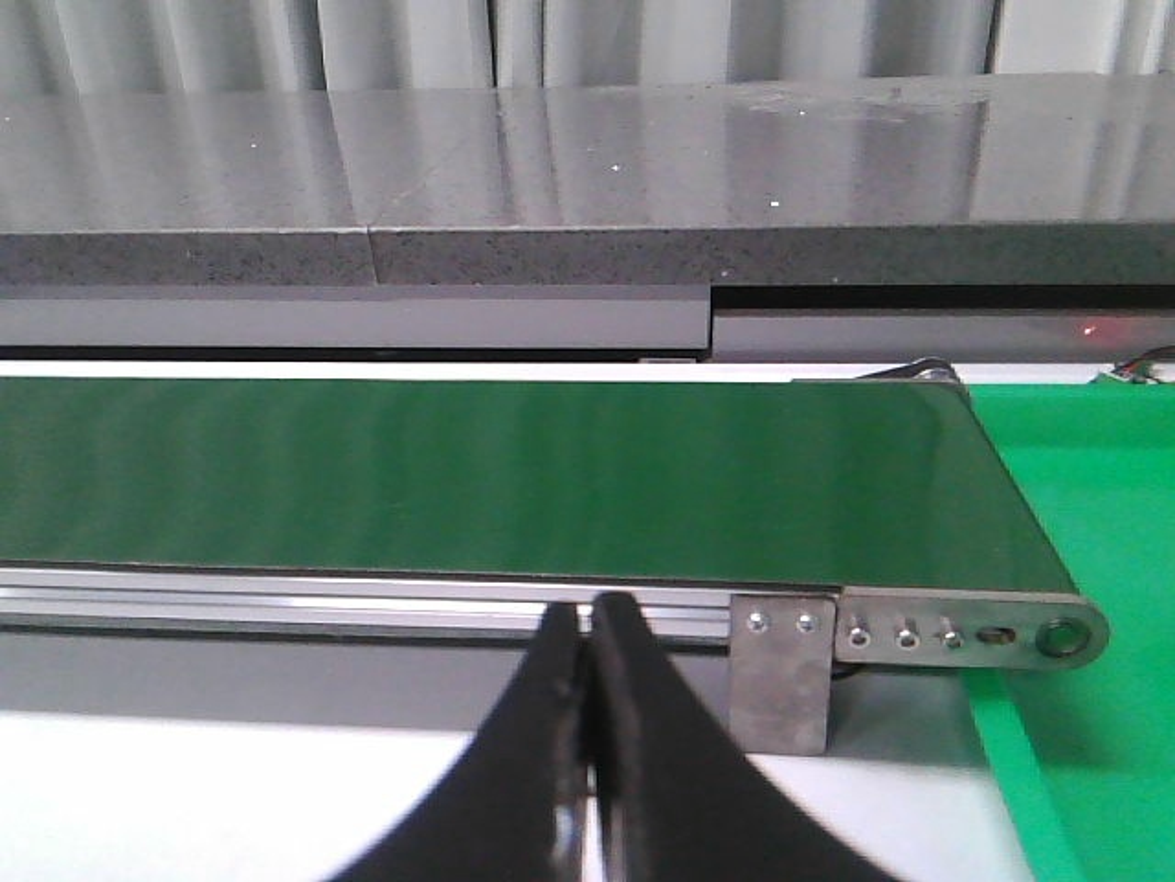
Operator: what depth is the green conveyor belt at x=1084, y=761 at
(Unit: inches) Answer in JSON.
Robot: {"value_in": 12.3}
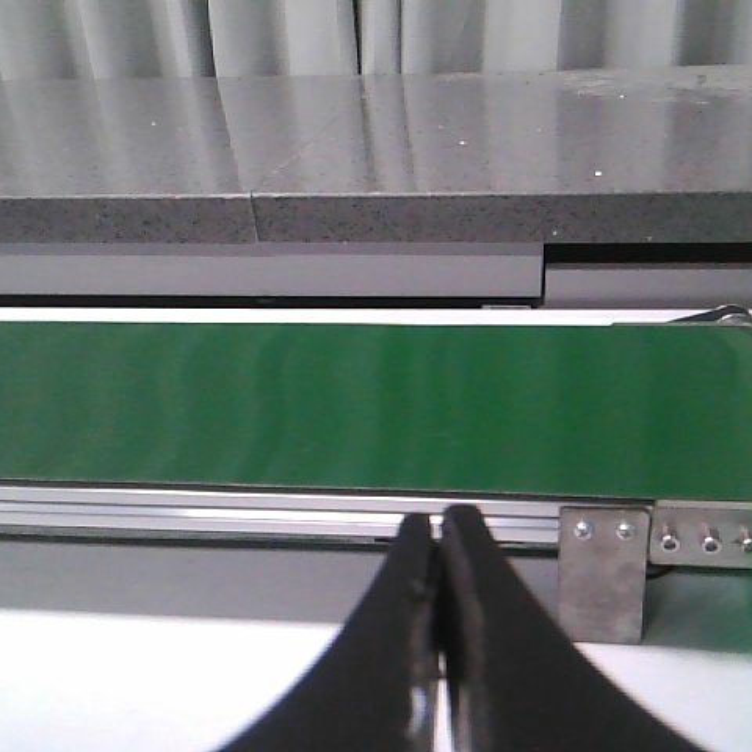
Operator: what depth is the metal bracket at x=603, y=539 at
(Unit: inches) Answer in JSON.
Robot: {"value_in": 11.7}
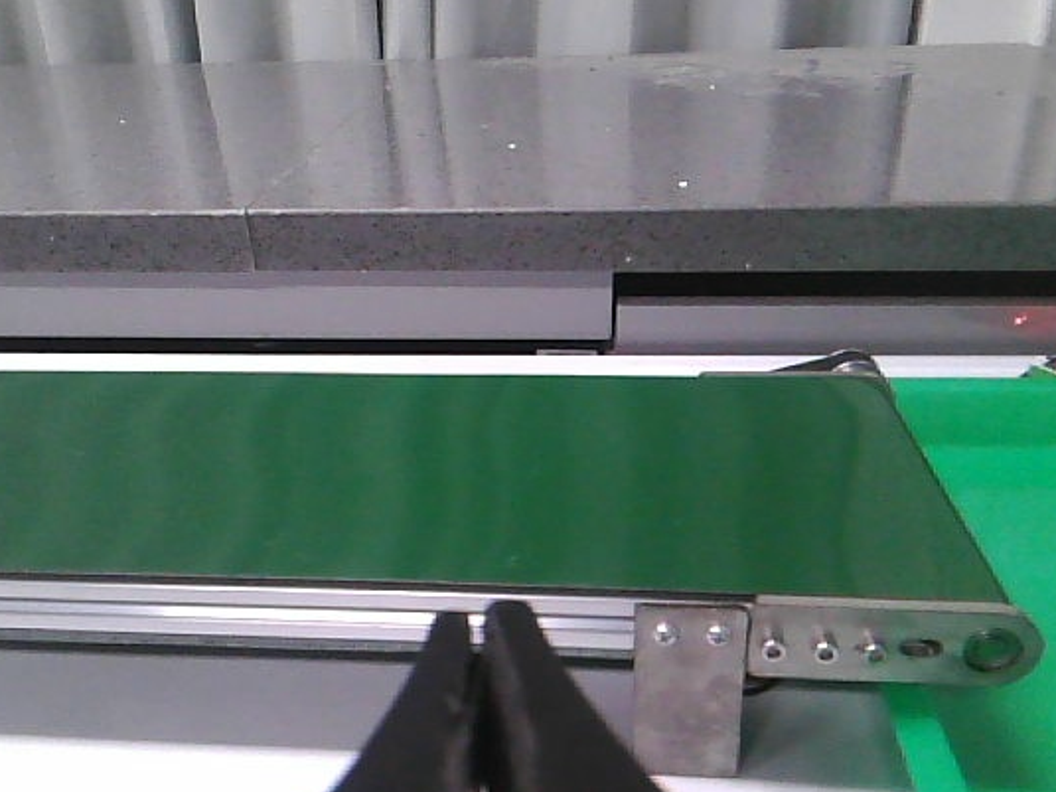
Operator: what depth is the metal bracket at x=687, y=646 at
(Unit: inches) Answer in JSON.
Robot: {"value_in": 11.8}
